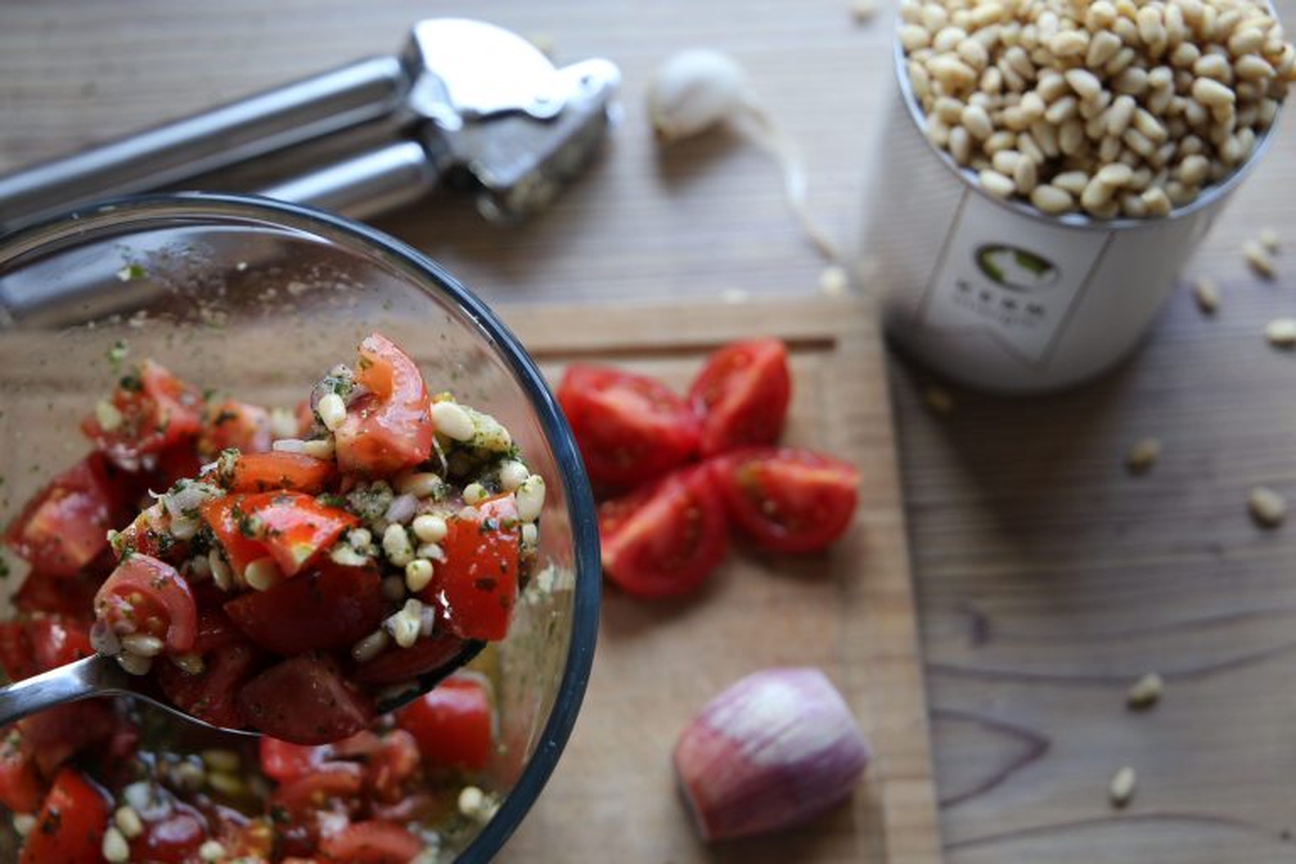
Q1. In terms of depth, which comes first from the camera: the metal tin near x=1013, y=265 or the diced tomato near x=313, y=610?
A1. diced tomato

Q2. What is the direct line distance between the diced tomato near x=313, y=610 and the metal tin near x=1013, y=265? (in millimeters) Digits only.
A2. 189

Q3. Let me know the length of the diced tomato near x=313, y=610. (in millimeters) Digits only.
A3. 31

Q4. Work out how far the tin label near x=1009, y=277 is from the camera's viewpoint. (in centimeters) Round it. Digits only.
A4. 51

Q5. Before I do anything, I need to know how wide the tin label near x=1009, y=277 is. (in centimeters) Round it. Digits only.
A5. 4

